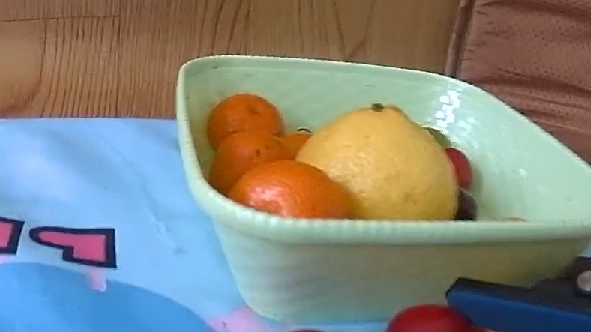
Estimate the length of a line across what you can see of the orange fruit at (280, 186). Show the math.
Actual span ≈ 3.6 cm
Edges: (242, 177), (350, 204)
Span in the image = sqrt((350 - 242)^2 + (204 - 177)^2) = 111 px
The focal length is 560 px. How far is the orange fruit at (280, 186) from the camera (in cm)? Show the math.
Depth = focal length * actual span / span in the image = 560 * 3.6 / 111 = 18.2 cm
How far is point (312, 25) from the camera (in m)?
0.375
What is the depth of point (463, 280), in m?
0.171
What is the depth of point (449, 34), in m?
0.403
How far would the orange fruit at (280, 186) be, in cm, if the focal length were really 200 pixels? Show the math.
Depth = focal length * actual span / span in the image = 200 * 3.6 / 111 = 6.5 cm
